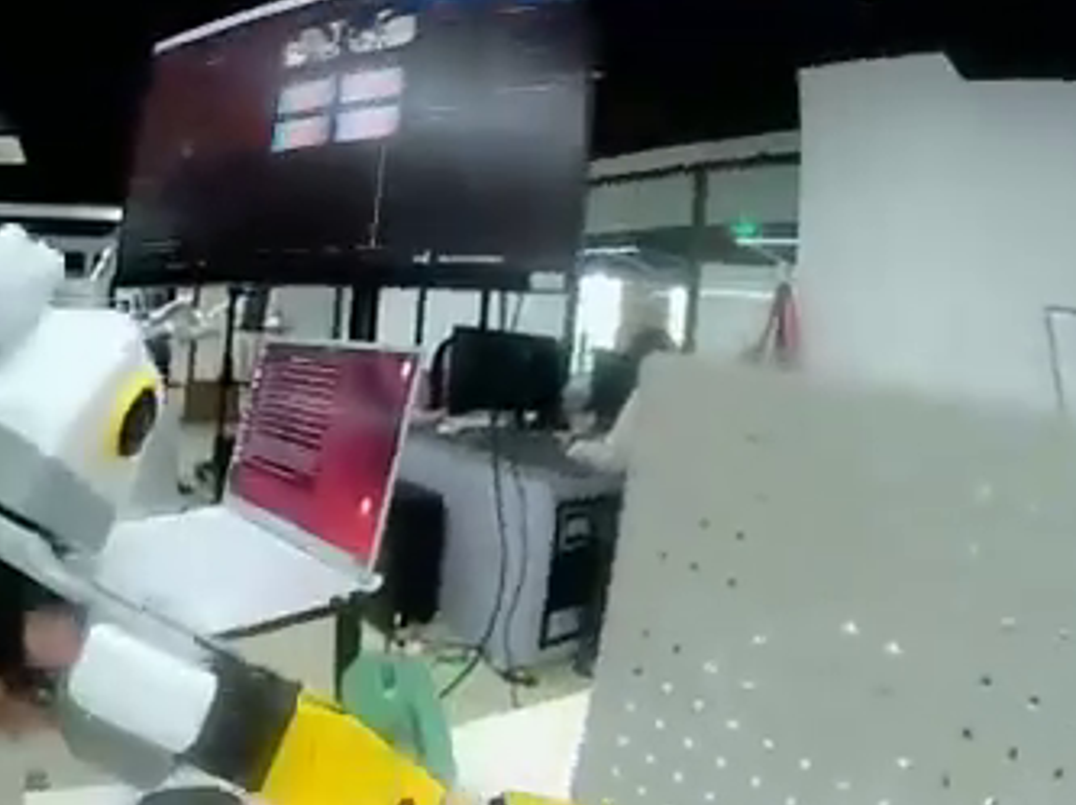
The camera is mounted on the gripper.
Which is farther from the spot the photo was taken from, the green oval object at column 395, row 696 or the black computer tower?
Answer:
The black computer tower
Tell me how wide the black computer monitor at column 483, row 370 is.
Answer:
371 mm
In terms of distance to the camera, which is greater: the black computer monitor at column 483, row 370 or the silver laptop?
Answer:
The black computer monitor
